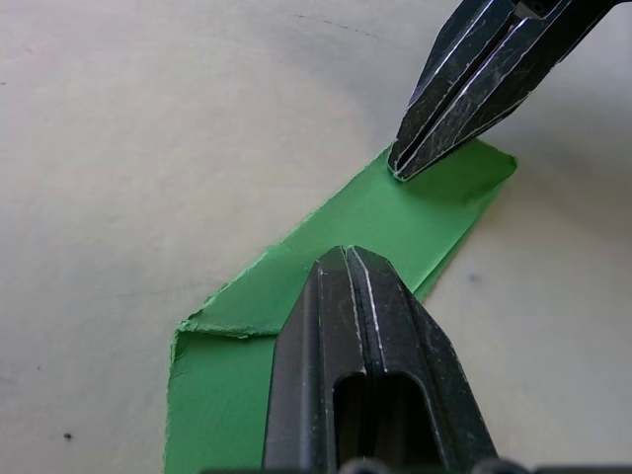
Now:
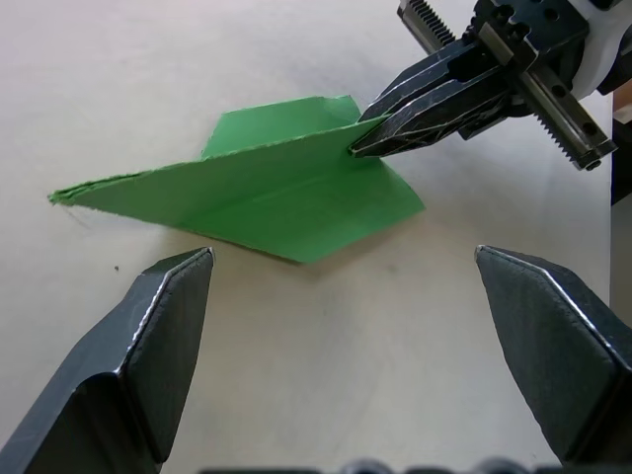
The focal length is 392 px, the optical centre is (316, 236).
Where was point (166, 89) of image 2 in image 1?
[66, 102]
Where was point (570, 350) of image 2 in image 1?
on the gripper
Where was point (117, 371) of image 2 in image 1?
on the gripper
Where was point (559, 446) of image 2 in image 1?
on the gripper
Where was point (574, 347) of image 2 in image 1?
on the gripper
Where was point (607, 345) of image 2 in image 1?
on the gripper
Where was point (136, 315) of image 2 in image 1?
on the gripper
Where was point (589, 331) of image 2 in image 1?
on the gripper
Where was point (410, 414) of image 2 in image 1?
out of view
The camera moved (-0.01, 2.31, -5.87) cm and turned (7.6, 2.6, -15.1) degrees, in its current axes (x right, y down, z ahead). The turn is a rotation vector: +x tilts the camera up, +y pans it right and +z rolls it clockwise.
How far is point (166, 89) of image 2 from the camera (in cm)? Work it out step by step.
In image 1: (66, 102)
Lens distortion: small
Without the rotation = (66, 102) rotated by (-7.6, -2.6, 15.1) degrees = (89, 94)
Disparity in x = 89 − 166 = -77 px
Pixels from centre = 89 − 316 = -227 px
Depth = (focal length × move right − pixels from centre × move ahead) / disparity = (392 × (-0.01) − (-227) × (-5.87)) / (-77) = (-3.92 − 1332.49) / (-77) = -1336.41 / (-77) = 17.4 cm
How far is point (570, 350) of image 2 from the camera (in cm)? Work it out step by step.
In image 1: it moves with the camera, so can't triangulate
Estimated depth ≈ 6.6 cm
